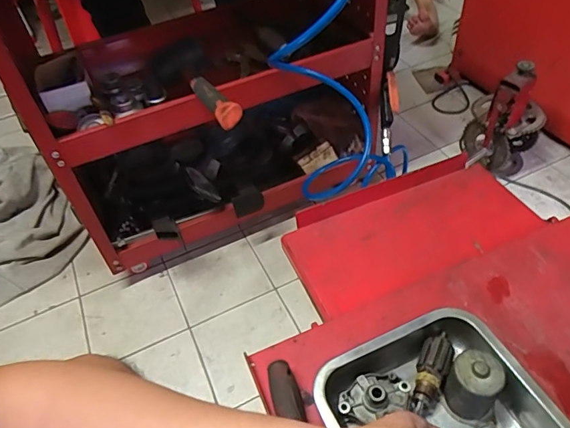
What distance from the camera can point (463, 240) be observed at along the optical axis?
66.7cm

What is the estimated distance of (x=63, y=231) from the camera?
3.797ft

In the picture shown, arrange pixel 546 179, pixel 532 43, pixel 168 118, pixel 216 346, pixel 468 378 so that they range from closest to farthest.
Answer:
1. pixel 468 378
2. pixel 168 118
3. pixel 216 346
4. pixel 546 179
5. pixel 532 43

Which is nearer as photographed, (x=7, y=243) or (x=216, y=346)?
(x=216, y=346)

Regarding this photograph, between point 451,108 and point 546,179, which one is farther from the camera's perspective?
point 451,108

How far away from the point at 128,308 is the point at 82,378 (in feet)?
2.467

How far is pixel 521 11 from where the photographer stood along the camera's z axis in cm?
132.1

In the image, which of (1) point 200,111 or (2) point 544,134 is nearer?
(1) point 200,111

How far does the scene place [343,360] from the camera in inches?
20.15

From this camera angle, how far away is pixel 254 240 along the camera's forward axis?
114.3 centimetres

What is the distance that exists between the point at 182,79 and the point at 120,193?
30.0 centimetres

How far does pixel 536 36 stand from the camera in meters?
1.300

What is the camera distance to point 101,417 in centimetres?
30.1

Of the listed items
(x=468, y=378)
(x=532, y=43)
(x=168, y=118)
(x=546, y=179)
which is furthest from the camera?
(x=532, y=43)

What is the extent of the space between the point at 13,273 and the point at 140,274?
0.306m

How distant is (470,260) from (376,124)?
20.30 inches

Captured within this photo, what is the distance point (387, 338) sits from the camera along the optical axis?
0.526 m

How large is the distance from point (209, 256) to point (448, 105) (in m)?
0.888

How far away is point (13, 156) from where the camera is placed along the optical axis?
1.273 metres

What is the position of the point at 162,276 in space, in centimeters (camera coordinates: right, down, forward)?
(-28.4, 14.4, 107.6)

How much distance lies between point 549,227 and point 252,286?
607 mm

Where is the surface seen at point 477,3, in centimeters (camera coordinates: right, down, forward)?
(58.7, -64.0, 140.3)

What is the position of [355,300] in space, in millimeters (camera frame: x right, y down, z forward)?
(95, 116, 623)
